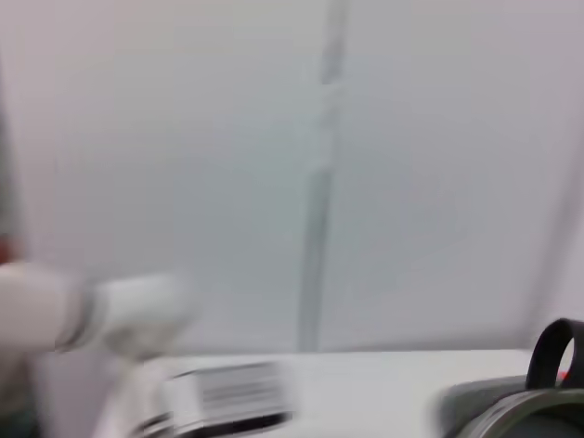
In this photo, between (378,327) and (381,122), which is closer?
(381,122)

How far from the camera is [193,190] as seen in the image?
2.285 ft

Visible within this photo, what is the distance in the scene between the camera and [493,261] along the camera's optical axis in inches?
29.79

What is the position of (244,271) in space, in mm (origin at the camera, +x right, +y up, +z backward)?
(-63, -70, -750)

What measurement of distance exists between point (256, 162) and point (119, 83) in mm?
178

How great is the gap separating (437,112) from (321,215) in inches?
7.41

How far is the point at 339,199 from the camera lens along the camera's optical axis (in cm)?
70.8

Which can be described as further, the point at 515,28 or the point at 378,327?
the point at 378,327

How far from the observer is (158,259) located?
739 millimetres

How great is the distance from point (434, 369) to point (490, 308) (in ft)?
0.400

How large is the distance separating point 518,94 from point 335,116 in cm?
21.2

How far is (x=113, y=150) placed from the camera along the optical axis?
0.670 meters

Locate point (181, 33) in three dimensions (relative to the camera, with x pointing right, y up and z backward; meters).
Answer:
(-0.119, 0.201, -0.614)

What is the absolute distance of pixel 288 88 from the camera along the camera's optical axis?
64.4 cm

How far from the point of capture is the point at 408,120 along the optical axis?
66.5 centimetres

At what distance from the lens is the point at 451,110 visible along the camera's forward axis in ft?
2.169

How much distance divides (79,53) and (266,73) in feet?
0.663

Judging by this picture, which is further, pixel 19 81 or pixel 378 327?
pixel 378 327

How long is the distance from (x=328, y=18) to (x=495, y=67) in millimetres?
198

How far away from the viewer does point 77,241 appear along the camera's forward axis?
0.726 m

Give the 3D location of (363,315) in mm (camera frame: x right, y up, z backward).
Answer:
(100, -136, -788)
